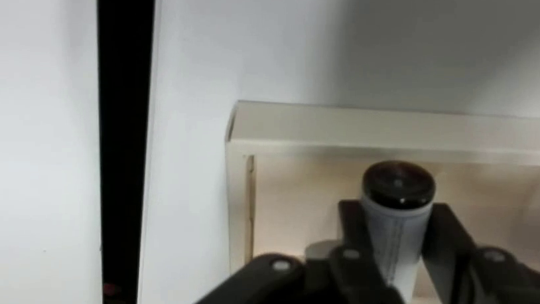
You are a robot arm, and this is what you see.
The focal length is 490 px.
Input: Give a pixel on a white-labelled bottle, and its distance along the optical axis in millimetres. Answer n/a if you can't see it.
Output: 398,194, 149 mm
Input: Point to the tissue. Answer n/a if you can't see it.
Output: n/a
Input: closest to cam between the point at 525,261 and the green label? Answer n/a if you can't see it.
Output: n/a
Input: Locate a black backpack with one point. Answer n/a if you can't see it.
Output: n/a
